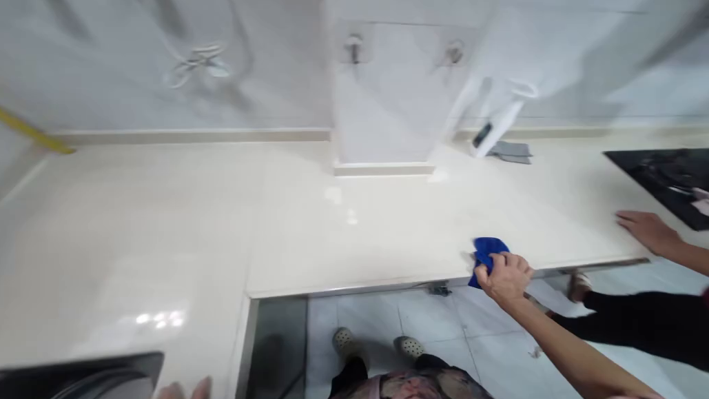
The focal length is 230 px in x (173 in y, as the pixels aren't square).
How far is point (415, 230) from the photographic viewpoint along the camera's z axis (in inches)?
22.55

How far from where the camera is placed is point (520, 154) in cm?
73.7

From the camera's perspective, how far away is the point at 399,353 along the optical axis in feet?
3.109

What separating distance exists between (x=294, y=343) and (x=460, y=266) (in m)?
0.984

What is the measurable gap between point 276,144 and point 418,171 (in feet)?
1.366

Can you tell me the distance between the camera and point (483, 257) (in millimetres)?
464

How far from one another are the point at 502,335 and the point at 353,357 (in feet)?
2.601

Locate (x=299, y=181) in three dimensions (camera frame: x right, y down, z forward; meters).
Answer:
(-0.157, -0.066, 0.683)

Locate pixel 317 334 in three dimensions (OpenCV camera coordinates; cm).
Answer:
(-17.7, 86.0, 103.3)

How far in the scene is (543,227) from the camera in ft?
2.013

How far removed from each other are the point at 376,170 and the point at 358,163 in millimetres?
55

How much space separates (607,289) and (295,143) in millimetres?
1853

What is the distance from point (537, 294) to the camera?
1.197 meters

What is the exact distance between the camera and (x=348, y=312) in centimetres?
110.6

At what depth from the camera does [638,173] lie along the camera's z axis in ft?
2.257

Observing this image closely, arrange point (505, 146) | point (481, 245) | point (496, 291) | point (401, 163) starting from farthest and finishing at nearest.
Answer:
point (505, 146) > point (401, 163) > point (481, 245) > point (496, 291)

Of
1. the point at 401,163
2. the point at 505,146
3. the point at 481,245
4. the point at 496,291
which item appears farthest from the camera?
the point at 505,146

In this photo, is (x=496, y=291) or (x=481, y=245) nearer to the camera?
(x=496, y=291)

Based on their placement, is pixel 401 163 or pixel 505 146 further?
pixel 505 146

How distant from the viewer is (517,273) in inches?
16.66

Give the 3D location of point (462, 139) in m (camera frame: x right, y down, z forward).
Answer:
(0.369, -0.269, 0.761)

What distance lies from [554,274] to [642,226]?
95.6 cm
